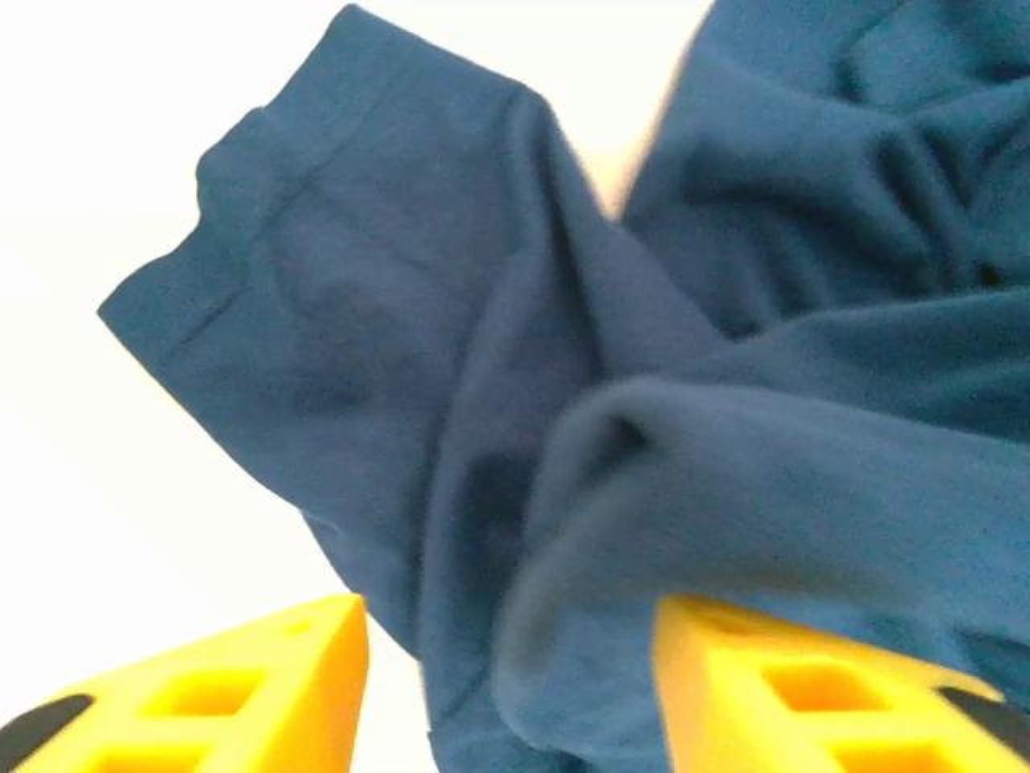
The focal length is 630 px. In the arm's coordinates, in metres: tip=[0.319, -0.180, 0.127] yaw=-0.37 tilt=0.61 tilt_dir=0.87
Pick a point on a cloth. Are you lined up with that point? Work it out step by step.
Cloth: pixel (538, 417)
Spot straight below the gripper: (442, 550)
Error right in the image ≈ 0.028 m
Error up in the image ≈ 0.036 m
Image right, in the arm's axes = (cos(yaw), sin(yaw)) = (cos(-0.37), sin(-0.37)) = (0.932, -0.362)
Image up, in the arm's axes = (-sin(yaw), cos(yaw)) = (0.362, 0.932)
Move = error right × image right + error up × image up = 0.028 × (0.932, -0.362) + 0.036 × (0.362, 0.932) = (0.039, 0.023) m
New position = tip + move = (0.319, -0.180) + (0.039, 0.023) = (0.358, -0.157) m
Distance to move = √(0.039² + 0.023²) = 0.045 m
Lined up (within 0.02 m)? 0.045 ≥ 0.02, so no
